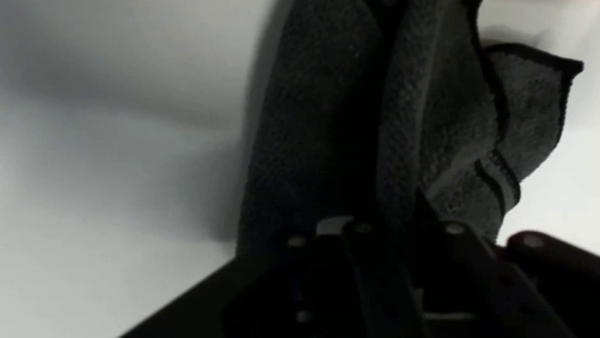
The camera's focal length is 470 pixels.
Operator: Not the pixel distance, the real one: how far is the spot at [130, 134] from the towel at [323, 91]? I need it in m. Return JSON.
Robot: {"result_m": 0.069}
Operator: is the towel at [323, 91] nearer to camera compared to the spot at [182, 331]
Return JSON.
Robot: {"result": false}
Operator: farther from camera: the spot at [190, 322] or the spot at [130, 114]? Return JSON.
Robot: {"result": "spot at [130, 114]"}
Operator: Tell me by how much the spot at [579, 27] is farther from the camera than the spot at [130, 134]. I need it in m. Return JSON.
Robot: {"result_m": 0.083}
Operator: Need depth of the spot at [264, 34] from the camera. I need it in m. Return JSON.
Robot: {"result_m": 0.166}
